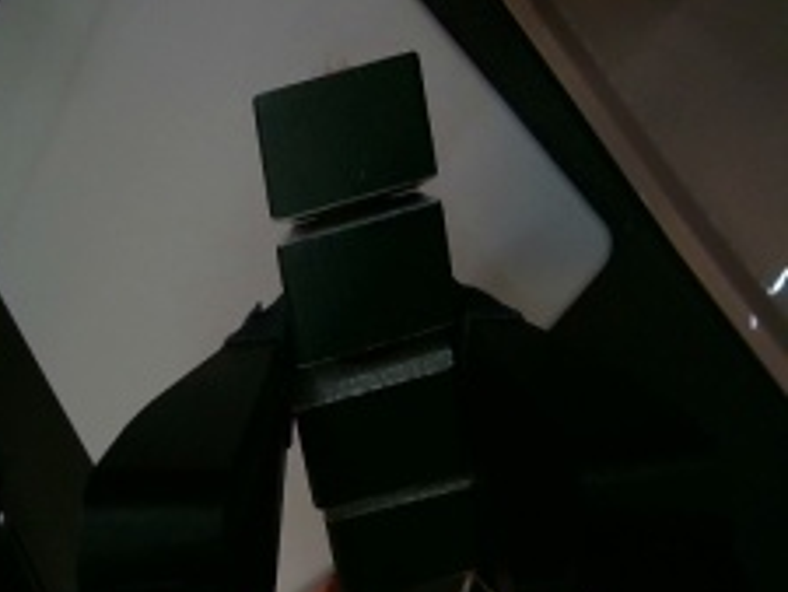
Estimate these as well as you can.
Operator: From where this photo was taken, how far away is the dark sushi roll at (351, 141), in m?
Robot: Estimated at 0.105 meters.
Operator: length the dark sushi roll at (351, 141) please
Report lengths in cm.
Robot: It's about 3.2 centimeters long.
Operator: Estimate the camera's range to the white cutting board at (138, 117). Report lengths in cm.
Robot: Around 30.2 centimeters.
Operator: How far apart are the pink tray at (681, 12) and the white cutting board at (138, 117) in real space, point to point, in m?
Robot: Best guess: 0.258 meters.
